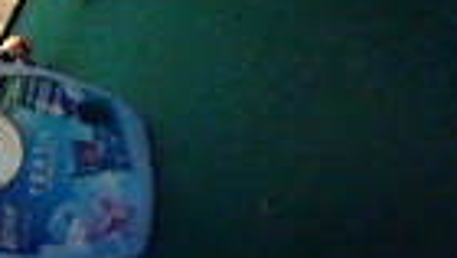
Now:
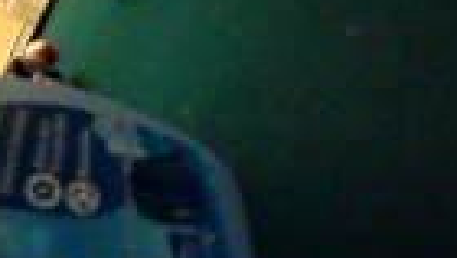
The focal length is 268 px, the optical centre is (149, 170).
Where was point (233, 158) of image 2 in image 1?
[141, 104]
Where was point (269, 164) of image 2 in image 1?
[158, 103]
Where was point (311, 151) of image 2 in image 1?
[179, 92]
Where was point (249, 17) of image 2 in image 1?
[160, 19]
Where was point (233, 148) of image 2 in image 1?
[141, 99]
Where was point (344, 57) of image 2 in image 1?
[201, 37]
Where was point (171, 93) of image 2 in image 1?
[111, 71]
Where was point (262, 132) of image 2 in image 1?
[157, 86]
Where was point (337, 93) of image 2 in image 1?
[195, 58]
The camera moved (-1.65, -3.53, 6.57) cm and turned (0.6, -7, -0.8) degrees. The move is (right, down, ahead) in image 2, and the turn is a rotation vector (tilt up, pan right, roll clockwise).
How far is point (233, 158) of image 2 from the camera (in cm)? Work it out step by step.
Same point in image 1: (141, 104)
Lens distortion: small
With the camera's turn undone = (141, 104) rotated by (-0.6, 7, 0.8) degrees = (175, 107)
Shift in x = 175 - 233 = -58 px
Pixels from centre = 175 - 149 = 26 px
Depth = (focal length × move right - pixels from centre × move ahead) / shift = (268 × (-1.65) - 26 × 6.57) / (-58) = (-442.2 - 170.82) / (-58) = -613.02 / (-58) = 10.6 cm
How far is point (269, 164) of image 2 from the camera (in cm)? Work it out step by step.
Same point in image 1: (158, 103)
Lens distortion: too large to triangulate
Depth ≈ 8.6 cm
